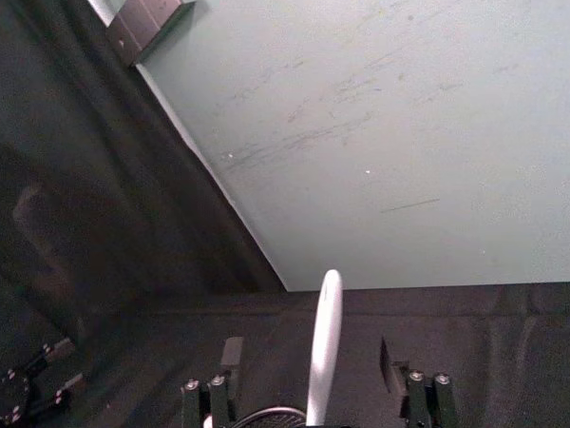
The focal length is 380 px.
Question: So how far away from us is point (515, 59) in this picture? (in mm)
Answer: 502 mm

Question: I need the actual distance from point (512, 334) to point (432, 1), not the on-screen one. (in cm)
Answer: 45.0 cm

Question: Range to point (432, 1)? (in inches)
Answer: 20.3 in

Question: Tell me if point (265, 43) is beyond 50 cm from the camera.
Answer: yes

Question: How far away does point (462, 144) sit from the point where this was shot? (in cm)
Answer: 60.3 cm

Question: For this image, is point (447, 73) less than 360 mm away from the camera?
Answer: no

